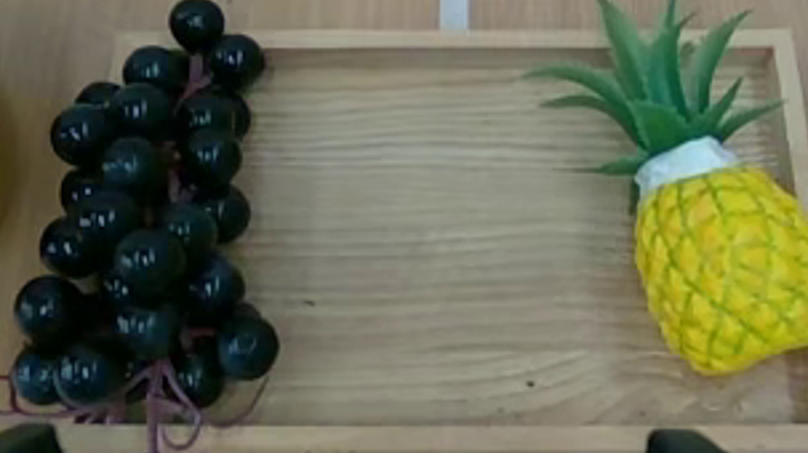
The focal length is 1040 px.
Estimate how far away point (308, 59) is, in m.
0.40
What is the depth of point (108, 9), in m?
0.43
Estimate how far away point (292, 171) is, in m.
0.39
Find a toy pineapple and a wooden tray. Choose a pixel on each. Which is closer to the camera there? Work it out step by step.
Toy pineapple: pixel (737, 270), depth ≈ 31.3 cm
Wooden tray: pixel (433, 257), depth ≈ 37.6 cm
Comparison: 31.3 < 37.6
Closer: toy pineapple
